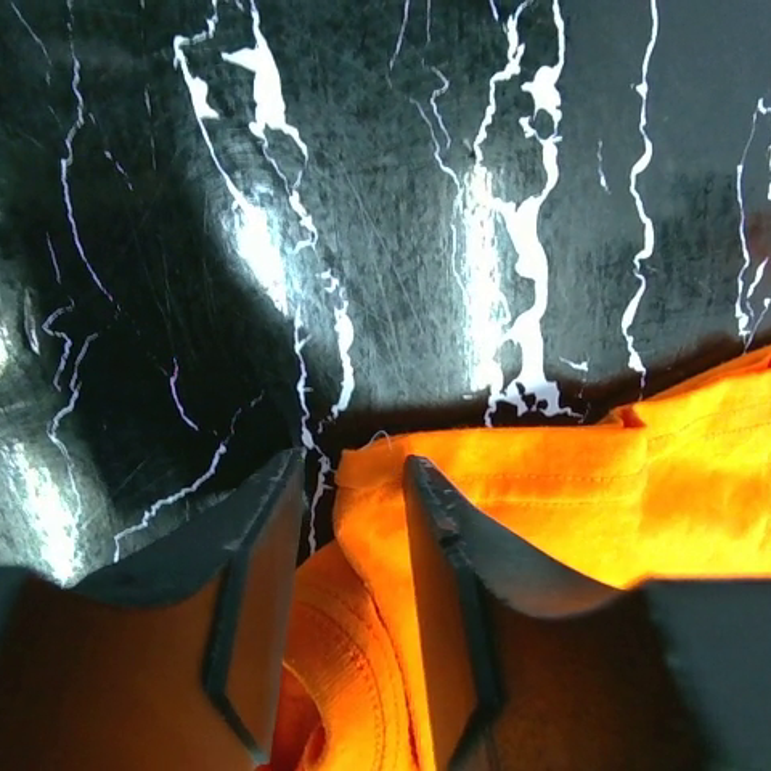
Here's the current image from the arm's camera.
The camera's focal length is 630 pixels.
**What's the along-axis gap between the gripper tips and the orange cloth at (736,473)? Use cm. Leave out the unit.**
3.2

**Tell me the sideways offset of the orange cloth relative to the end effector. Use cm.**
right by 12.7

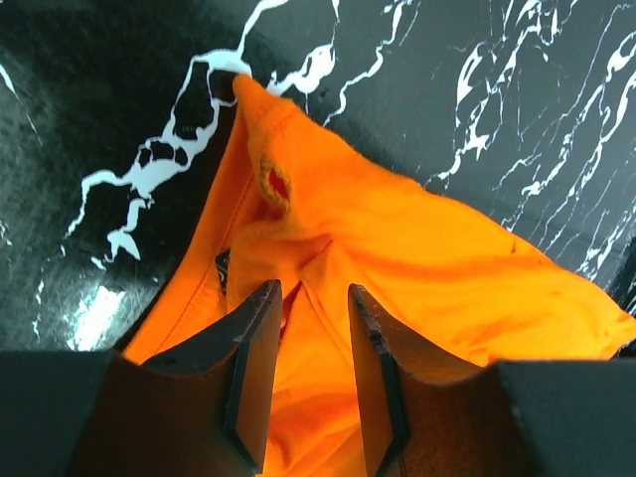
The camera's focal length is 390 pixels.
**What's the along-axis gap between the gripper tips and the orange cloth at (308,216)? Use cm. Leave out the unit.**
2.5

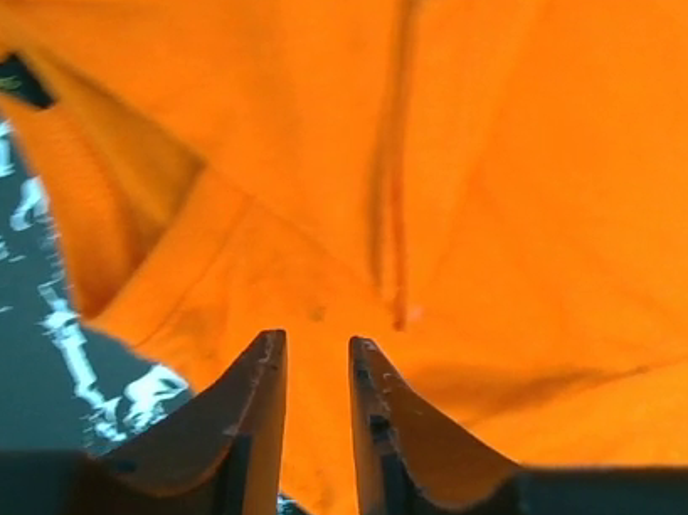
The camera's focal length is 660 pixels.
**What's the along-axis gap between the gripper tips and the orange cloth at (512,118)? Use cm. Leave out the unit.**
7.4

